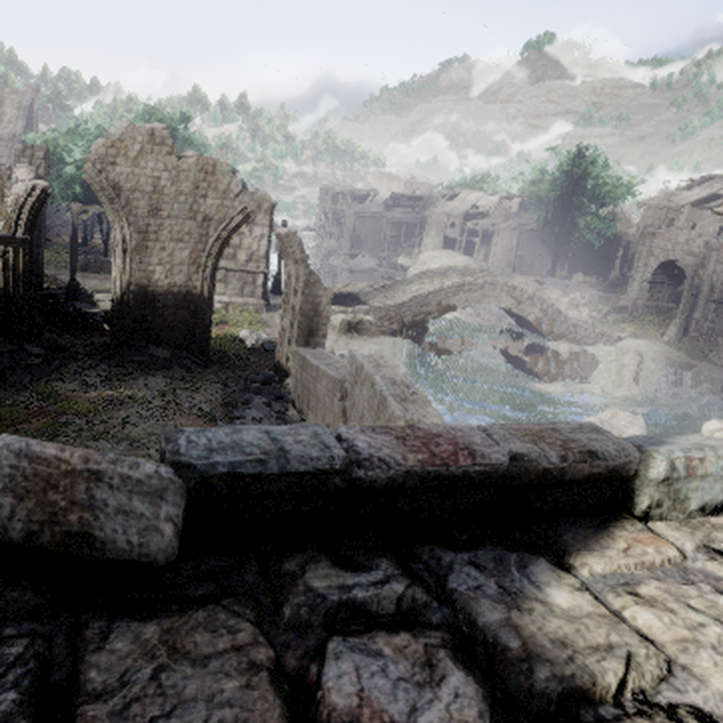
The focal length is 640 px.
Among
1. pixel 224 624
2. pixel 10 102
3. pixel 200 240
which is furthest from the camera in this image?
pixel 10 102

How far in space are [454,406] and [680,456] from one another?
2861 cm

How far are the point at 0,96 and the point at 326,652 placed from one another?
241 feet

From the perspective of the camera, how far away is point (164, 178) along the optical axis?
65.7ft

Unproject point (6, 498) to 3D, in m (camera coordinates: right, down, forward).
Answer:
(-0.91, 0.35, 1.58)

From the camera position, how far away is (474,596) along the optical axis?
1.89m

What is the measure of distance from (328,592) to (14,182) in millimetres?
29024

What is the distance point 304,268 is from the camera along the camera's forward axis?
22531 millimetres

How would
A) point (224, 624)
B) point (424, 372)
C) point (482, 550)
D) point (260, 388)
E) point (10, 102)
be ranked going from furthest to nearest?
1. point (10, 102)
2. point (424, 372)
3. point (260, 388)
4. point (482, 550)
5. point (224, 624)

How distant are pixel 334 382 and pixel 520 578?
12.3 metres

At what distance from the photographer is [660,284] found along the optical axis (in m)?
47.6

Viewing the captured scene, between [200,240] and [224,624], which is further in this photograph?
[200,240]

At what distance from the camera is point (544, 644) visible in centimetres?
175

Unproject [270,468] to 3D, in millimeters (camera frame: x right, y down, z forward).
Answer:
(-275, 312, 1884)

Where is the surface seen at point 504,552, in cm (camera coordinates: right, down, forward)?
(45, 61, 214)

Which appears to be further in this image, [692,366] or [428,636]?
[692,366]

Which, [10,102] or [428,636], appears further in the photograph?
[10,102]

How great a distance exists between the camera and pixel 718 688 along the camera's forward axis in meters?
1.72

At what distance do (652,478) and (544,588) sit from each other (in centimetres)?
74

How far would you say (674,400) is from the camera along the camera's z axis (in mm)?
34778

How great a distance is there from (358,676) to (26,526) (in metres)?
0.89

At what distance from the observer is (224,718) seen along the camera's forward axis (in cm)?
135

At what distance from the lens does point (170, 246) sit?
2078 cm
